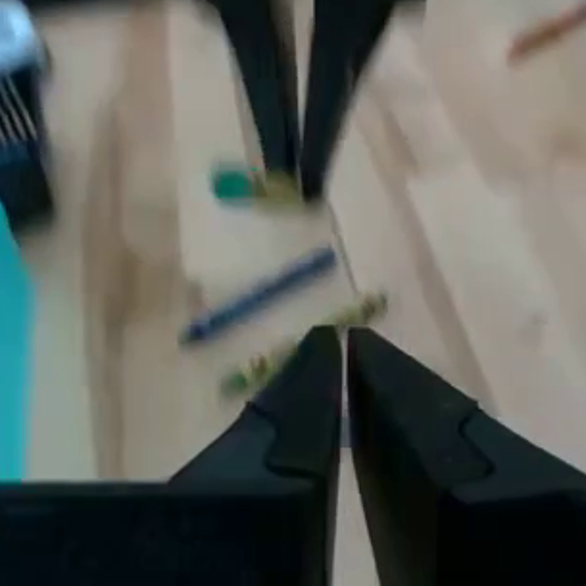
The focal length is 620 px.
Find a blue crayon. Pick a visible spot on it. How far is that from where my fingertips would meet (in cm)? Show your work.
Where the fingertips would meet: at (345, 354), depth: about 11.0 cm
Blue crayon: at (317, 262), depth: about 32.6 cm
Forward = object depth - fingertip depth = 32.6 - 11.0 = 21.6 cm
Right of the fingertips: about 0.6 cm
Down from the fingertips: about -1.1 cm
Total distance = sqrt(forward^2 + right^2 + down^2) = sqrt(21.6^2 + 0.6^2 + (-1.1)^2) = 21.6 cm
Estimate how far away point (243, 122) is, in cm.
41.4
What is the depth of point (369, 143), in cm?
38.6
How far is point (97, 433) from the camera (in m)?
0.282
